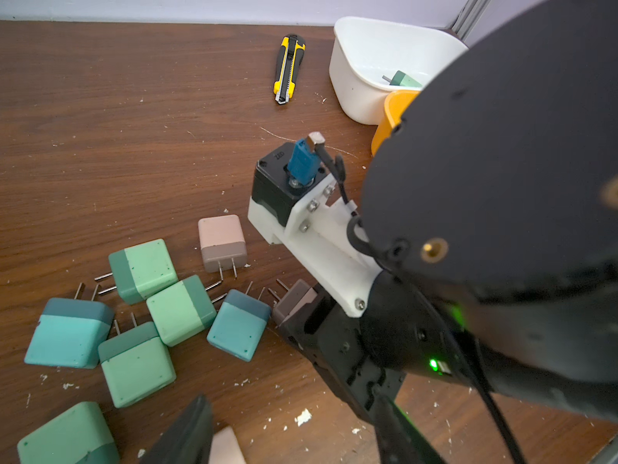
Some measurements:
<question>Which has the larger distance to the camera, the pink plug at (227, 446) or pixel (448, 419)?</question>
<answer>Farther: pixel (448, 419)</answer>
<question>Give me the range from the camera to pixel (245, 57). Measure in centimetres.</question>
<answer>Its depth is about 43.2 cm.</answer>
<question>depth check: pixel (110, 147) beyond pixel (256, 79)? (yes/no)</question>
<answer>No.</answer>
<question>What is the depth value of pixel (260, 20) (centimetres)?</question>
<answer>I'd say 50.4 cm.</answer>
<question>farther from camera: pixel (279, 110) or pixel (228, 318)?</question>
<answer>Pixel (279, 110) is further.</answer>
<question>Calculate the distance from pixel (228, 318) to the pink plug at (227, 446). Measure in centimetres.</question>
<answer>It comes to 8.2 cm.</answer>
